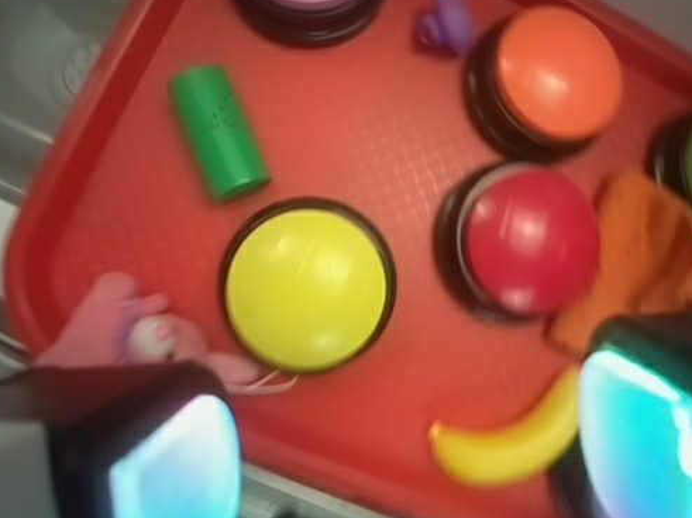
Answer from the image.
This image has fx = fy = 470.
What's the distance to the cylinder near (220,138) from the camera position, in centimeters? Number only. 20.7
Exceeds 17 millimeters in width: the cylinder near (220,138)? yes
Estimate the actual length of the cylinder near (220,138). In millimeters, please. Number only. 62
